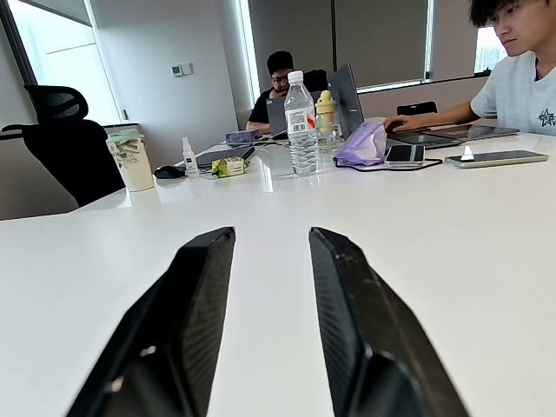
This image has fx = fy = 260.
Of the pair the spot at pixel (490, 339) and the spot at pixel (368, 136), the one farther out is the spot at pixel (368, 136).
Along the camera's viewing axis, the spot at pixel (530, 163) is 0.50 metres out.
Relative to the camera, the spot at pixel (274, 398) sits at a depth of 0.15 metres.
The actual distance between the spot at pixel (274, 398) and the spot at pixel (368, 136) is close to 0.63 metres.
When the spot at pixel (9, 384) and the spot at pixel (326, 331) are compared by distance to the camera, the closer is the spot at pixel (326, 331).
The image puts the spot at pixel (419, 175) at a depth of 0.54 metres.
